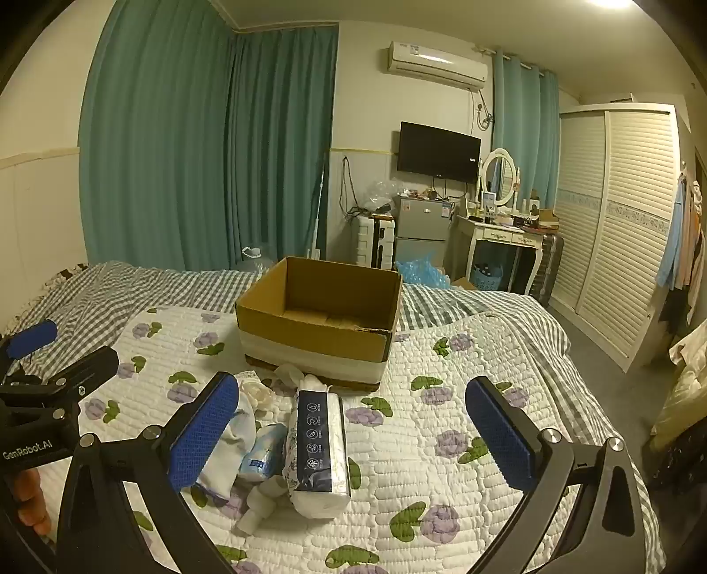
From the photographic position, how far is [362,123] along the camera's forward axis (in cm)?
192.1

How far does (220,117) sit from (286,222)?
1.136 m

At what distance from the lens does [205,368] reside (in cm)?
38.1

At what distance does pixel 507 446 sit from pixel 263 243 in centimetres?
247.4

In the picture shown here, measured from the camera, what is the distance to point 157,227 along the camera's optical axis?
1.236 metres

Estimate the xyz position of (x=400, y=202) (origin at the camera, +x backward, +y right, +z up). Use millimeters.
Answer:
(-1848, 342, 674)

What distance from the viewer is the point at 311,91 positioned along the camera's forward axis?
5.909ft

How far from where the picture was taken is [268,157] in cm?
202.6

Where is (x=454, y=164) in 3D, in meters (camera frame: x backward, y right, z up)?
(-1.998, 0.864, 1.115)

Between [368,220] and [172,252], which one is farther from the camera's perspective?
[368,220]

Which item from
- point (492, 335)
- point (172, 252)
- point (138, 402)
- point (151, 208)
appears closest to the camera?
point (138, 402)

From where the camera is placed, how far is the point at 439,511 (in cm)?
20.3

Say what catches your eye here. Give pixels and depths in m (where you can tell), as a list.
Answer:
- tissue pack [317, 445]: 0.212 m
- cardboard box [317, 318]

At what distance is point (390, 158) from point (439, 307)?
73.57 inches

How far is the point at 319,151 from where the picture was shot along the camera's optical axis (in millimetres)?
2082

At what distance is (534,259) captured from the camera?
2003 mm

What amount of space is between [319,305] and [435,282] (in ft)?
4.168

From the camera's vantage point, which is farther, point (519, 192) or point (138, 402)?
point (519, 192)
